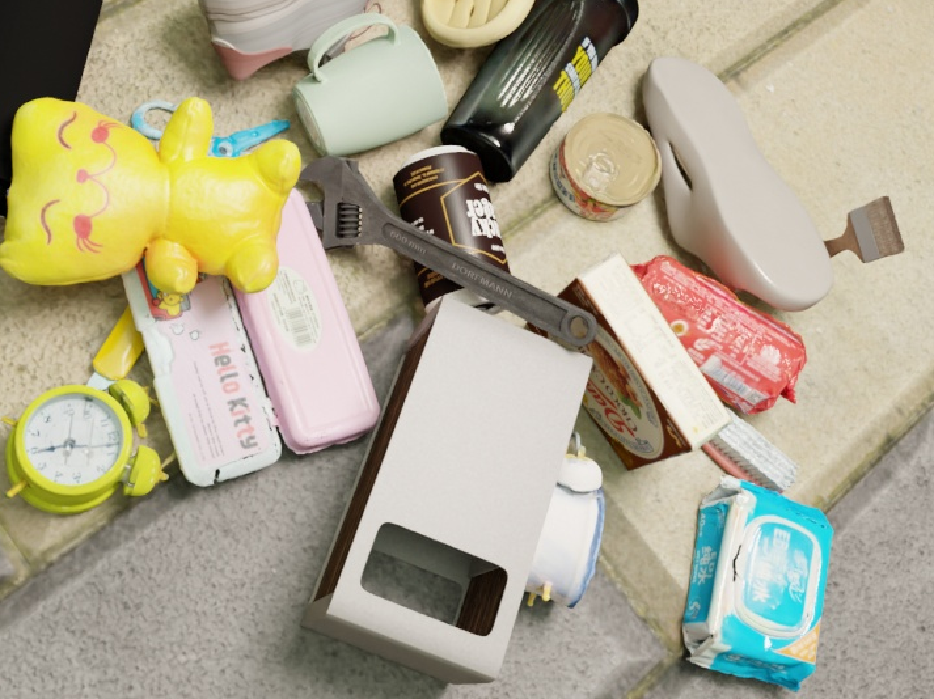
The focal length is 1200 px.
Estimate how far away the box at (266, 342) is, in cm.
87.2
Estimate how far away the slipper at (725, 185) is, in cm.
101.8
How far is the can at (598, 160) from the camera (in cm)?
100.9
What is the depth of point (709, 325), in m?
0.915
